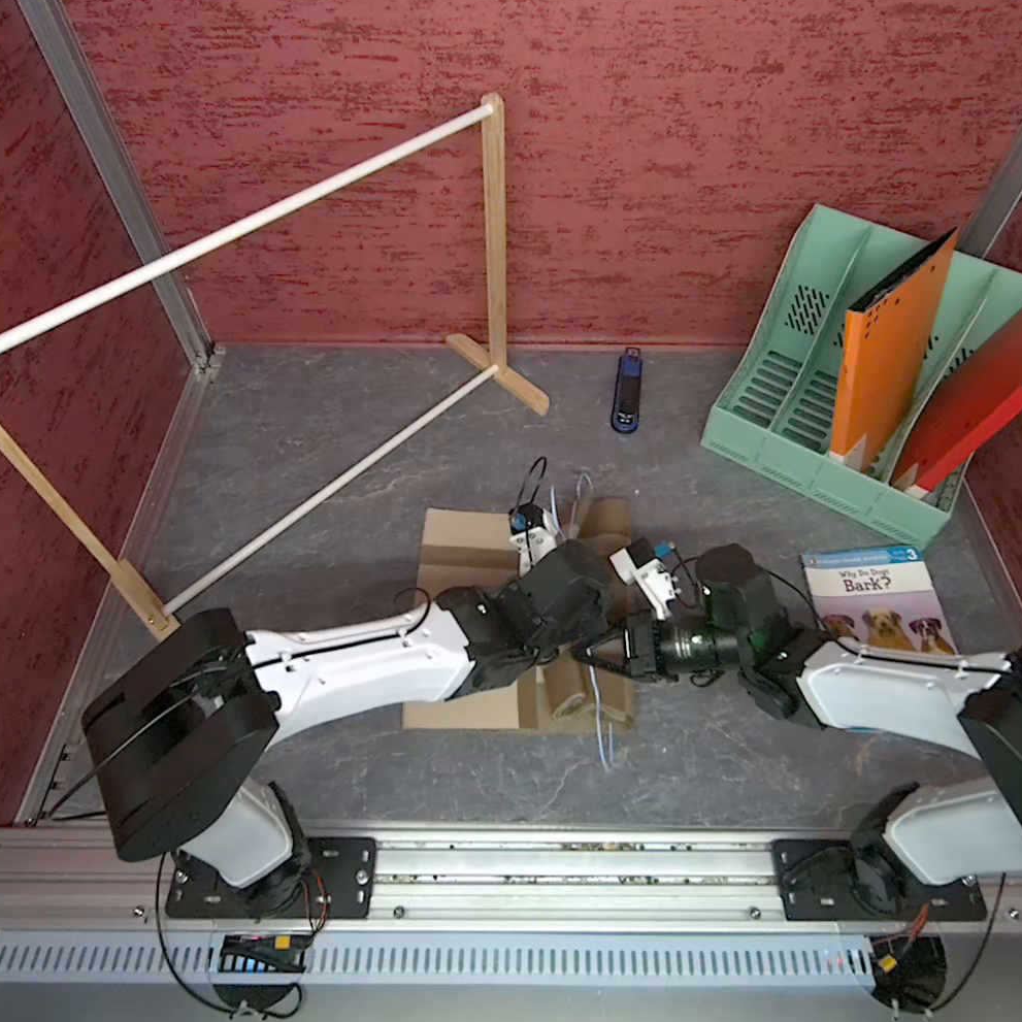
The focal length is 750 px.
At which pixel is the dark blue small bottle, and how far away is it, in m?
(625, 415), 1.120 m
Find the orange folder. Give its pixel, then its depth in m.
(883, 343), 0.872 m
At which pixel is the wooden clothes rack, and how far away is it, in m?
(158, 615), 0.896 m
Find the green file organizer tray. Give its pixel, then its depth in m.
(772, 407), 1.151 m
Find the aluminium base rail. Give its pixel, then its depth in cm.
(722, 884), 76.6 cm
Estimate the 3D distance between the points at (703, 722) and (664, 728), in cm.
4.7
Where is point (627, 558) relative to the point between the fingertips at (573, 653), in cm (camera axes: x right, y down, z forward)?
5.9, -10.3, 0.4
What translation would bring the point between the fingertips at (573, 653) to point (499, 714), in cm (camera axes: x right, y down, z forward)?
-8.2, 8.2, 3.9
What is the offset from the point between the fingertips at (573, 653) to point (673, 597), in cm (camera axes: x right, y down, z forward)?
10.6, -6.4, -1.5
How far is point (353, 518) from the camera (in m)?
1.029
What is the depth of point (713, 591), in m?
0.702
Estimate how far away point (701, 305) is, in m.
1.204
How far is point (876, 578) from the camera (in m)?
0.962
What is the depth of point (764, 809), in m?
0.803
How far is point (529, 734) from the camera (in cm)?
84.6
